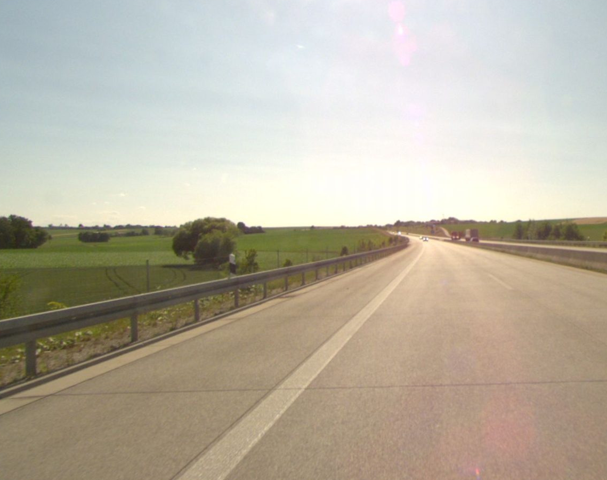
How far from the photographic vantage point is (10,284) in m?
31.8

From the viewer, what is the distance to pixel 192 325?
10.7 metres

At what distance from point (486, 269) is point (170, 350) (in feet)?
59.4

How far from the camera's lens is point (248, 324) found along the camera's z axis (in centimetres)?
1077

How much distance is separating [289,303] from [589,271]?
13052mm

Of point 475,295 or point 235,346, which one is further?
point 475,295

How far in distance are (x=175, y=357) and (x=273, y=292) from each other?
29.4 ft

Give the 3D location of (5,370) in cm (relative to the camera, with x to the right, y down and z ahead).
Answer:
(-398, 186, 828)

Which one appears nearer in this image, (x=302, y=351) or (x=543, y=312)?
(x=302, y=351)

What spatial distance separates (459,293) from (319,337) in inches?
263

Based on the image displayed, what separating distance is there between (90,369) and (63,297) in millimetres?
63143

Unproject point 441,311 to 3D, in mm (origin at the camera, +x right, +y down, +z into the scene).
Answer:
(3159, 1622, 10644)

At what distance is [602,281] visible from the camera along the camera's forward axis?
14.4m

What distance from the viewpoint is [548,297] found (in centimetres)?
1159

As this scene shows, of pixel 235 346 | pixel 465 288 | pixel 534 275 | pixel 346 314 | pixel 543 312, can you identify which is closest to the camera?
pixel 235 346

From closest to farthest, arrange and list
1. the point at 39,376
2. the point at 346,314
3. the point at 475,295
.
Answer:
the point at 39,376 < the point at 346,314 < the point at 475,295

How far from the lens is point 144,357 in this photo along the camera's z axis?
8449 millimetres

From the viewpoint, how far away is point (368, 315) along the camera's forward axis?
1078 centimetres

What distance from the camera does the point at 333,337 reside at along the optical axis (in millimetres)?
8674

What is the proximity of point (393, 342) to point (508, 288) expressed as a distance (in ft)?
26.5

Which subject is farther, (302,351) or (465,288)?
(465,288)

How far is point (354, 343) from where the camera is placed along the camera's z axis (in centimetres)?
796

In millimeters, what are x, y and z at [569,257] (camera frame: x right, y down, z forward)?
(13746, 927, 22661)
